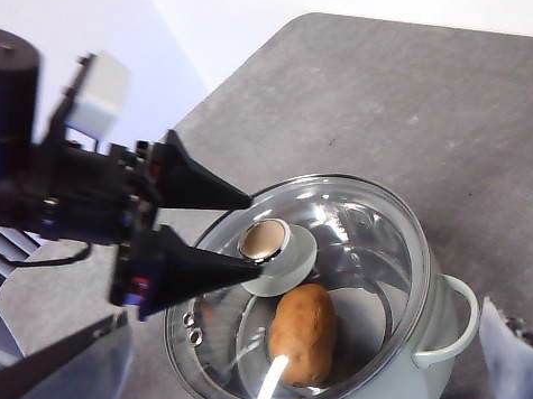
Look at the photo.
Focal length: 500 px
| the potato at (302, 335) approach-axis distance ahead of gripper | 255 mm |
